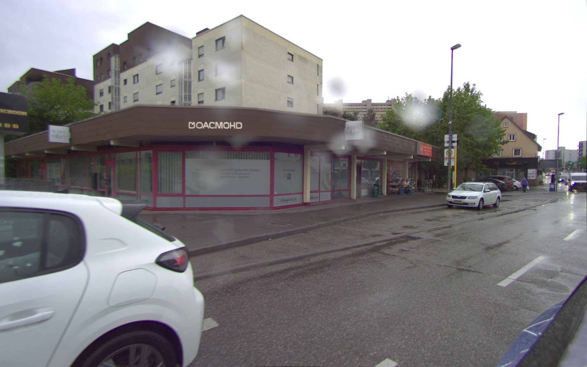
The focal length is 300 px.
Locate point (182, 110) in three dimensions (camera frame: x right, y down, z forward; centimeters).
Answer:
(-419, -261, 1186)

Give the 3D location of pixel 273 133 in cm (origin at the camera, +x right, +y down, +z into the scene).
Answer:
(-63, -179, 1213)

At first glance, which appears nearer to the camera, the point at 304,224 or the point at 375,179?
the point at 304,224

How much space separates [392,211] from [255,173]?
6.43 metres

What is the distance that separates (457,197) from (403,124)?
18193mm

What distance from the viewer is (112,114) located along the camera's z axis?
495 inches

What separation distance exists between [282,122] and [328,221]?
4.40 m

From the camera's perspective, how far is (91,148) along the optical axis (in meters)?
16.7

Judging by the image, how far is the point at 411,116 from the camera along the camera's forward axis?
33.9m

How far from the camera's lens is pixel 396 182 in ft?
78.6

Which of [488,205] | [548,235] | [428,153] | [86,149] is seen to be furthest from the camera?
[428,153]

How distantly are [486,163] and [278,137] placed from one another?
41.1 meters

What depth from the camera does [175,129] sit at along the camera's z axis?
11747mm

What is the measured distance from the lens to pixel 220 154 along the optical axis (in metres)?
15.3

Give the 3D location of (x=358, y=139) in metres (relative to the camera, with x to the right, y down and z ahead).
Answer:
(3.36, -1.89, 14.82)

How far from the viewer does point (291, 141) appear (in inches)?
541

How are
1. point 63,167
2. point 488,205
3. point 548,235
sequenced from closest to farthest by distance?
point 548,235 < point 488,205 < point 63,167

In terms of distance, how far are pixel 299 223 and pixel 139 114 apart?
24.7 feet

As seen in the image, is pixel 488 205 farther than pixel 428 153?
No

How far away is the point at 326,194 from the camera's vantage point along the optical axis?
16906mm

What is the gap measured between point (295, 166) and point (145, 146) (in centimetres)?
676

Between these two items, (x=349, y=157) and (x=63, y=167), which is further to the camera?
(x=63, y=167)

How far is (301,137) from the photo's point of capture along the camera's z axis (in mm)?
12428
